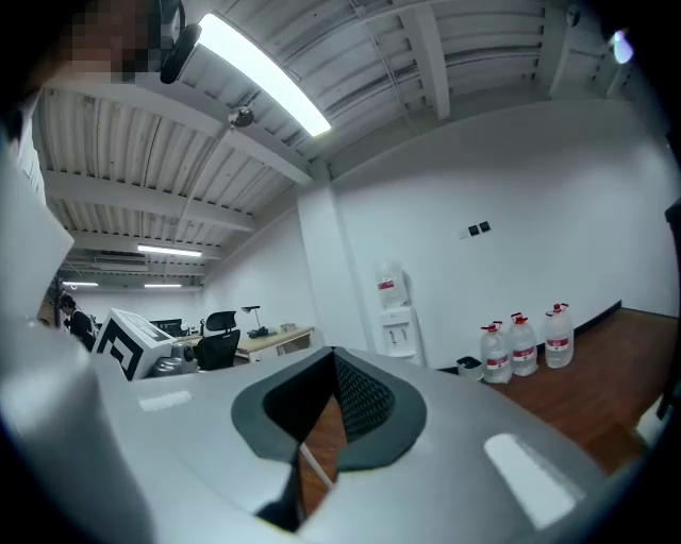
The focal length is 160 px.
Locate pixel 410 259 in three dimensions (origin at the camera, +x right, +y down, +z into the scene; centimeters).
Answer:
(75.2, -8.3, 156.3)

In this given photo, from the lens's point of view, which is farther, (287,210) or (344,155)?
(287,210)

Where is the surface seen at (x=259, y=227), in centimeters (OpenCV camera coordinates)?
(-146.3, -75.3, 280.8)

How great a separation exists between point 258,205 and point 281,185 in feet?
2.188

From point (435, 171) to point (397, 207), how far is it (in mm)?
594

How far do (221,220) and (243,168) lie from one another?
998mm

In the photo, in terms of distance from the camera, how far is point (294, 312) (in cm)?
234.5

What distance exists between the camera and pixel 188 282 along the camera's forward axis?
4.572 meters

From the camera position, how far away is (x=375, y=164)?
70.14 inches

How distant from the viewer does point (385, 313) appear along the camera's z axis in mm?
1364

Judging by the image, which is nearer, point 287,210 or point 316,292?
point 316,292

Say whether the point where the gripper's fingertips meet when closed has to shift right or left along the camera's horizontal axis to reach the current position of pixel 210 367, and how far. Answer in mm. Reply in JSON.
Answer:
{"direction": "left", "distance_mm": 1120}

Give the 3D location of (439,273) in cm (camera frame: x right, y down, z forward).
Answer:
(100.1, 5.6, 140.6)

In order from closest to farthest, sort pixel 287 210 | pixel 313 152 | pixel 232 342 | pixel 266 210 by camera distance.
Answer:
1. pixel 232 342
2. pixel 313 152
3. pixel 287 210
4. pixel 266 210

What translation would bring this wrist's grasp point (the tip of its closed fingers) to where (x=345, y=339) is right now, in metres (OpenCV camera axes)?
(0.097, 0.725, 1.545)

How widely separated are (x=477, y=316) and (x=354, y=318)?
3.965ft

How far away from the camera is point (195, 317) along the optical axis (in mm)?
4678

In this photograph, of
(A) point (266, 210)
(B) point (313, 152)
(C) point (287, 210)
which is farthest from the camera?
(A) point (266, 210)

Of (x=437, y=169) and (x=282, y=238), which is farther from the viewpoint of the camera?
(x=282, y=238)

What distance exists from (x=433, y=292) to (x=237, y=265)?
12.201 feet

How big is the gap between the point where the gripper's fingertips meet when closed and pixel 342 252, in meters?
1.631

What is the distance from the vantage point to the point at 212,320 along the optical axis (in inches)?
45.49

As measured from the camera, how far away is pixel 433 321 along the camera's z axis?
4.616 ft

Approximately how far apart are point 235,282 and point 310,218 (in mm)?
2592

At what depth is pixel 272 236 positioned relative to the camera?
2664 mm

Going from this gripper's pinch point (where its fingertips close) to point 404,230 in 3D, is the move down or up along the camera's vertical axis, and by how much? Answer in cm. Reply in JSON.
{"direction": "up", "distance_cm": 45.3}

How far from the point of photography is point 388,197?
5.556 ft
